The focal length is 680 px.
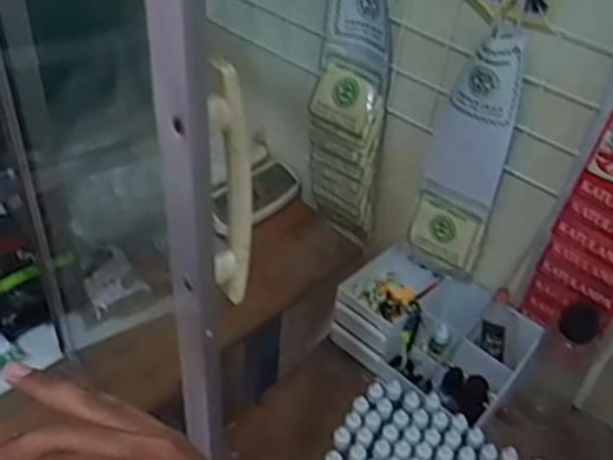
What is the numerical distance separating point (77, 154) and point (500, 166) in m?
0.476

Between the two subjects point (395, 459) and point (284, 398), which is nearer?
point (395, 459)

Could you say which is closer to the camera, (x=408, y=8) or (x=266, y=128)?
(x=408, y=8)

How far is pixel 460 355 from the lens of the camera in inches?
34.69

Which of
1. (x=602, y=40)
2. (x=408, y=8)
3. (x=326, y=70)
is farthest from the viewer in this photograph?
(x=326, y=70)

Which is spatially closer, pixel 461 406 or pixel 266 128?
pixel 461 406

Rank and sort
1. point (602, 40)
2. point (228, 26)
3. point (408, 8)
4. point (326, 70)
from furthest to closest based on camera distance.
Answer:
point (228, 26) → point (326, 70) → point (408, 8) → point (602, 40)

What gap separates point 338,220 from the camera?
3.218ft

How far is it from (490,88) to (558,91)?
0.223ft

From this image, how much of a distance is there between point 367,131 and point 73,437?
56.2 centimetres

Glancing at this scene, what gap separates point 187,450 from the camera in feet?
1.209

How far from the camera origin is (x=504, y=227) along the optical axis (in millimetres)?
814

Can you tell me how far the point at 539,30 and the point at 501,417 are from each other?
1.567 ft

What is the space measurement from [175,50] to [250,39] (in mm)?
690

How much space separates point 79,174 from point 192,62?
1.790 ft

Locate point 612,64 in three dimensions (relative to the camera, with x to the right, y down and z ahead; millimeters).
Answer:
(294, -159, 637)

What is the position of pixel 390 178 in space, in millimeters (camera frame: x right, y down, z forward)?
(112, -69, 904)

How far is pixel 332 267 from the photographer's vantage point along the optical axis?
91.6 cm

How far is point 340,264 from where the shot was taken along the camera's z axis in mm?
930

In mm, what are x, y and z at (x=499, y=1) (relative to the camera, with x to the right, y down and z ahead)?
(194, -229, 668)

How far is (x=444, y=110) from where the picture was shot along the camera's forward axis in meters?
0.766

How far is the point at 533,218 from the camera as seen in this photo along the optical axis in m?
0.779

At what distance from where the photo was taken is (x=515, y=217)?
79.4cm
